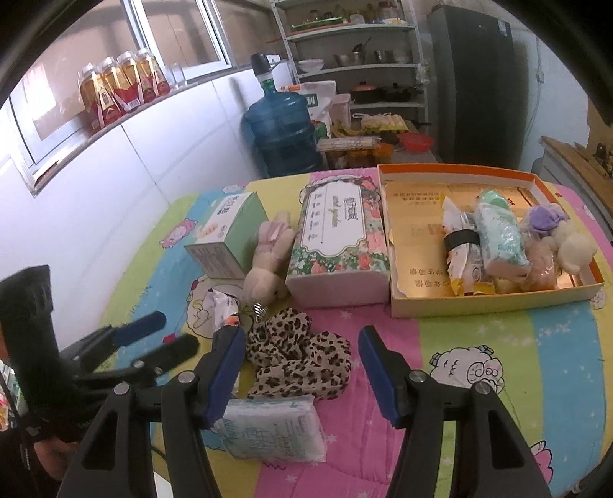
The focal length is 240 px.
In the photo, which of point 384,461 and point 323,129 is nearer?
point 384,461

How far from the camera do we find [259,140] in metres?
0.895

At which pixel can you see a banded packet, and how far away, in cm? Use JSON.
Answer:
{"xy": [462, 249], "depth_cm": 18.4}

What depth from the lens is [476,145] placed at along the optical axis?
1.294m

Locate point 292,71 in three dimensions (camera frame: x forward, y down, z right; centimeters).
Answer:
(133.6, -151.1, -8.9)

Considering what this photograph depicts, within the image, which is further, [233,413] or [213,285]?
[213,285]

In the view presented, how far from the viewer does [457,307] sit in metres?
0.169

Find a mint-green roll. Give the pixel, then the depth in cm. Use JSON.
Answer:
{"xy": [500, 234], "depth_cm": 15.7}

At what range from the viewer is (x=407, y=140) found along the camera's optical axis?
3.208 ft

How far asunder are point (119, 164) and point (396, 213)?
55.4 centimetres

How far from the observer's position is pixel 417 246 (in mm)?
238

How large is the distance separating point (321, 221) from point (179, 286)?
22.5 cm

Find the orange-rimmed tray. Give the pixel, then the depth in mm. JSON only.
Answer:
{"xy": [494, 297], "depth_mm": 149}

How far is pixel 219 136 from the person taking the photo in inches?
27.54

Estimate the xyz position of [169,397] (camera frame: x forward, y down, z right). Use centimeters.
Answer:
(6.1, 4.4, -4.6)

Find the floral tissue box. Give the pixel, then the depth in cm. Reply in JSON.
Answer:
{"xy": [341, 245], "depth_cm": 19.1}

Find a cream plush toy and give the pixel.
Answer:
(575,249)

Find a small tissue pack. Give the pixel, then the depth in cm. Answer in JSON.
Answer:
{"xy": [273, 429], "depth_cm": 12.8}

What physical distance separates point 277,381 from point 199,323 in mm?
138

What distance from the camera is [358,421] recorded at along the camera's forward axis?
0.152 meters

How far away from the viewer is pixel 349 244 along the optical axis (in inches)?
7.46

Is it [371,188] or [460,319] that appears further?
[371,188]

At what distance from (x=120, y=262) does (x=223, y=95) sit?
71.8cm
